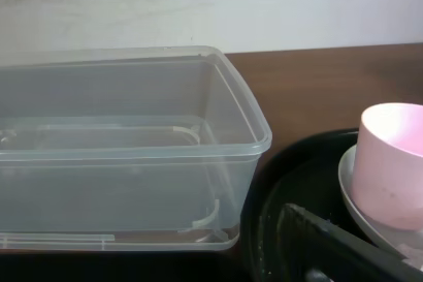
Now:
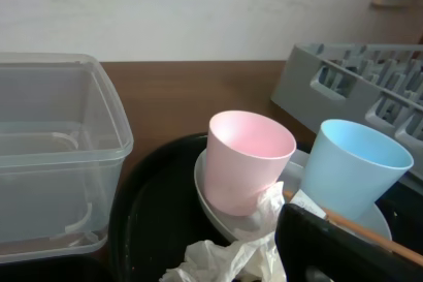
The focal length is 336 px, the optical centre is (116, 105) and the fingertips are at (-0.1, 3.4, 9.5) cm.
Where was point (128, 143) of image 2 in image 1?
[266, 138]
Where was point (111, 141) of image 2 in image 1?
[237, 135]
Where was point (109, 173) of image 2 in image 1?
[238, 169]
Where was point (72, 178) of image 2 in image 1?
[196, 172]
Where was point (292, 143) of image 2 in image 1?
out of view
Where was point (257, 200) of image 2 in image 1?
out of view
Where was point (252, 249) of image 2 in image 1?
out of view
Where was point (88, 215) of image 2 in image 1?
[215, 211]
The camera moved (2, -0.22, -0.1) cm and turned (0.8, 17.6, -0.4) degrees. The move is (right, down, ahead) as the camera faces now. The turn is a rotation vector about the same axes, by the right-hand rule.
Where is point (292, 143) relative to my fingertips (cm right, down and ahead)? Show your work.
Same point in image 1: out of view, so can't triangulate
Depth by eye ≈ 30.0 cm
Right of the camera ≈ 15.9 cm
Down from the camera ≈ 3.4 cm
From the fingertips = (right, down, depth) − fingertips = (15.9, 3.4, 30.0) − (-0.1, 3.4, 9.5) = (16.0, 0.0, 20.5) cm
Would the fingertips close on that exact spot? no
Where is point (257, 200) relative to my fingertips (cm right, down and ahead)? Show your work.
Same point in image 1: out of view, so can't triangulate
Depth by eye ≈ 30.5 cm
Right of the camera = (x − centre x) × depth ÷ focal length = (257 − 116) × 30.5 ÷ 336 = 12.8 cm
Down from the camera = (y − centre y) × depth ÷ focal length = (200 − 105) × 30.5 ÷ 336 = 8.6 cm
From the fingertips = (right, down, depth) − fingertips = (12.8, 8.6, 30.5) − (-0.1, 3.4, 9.5) = (12.9, 5.2, 21.0) cm
Would the fingertips close on that exact spot? no
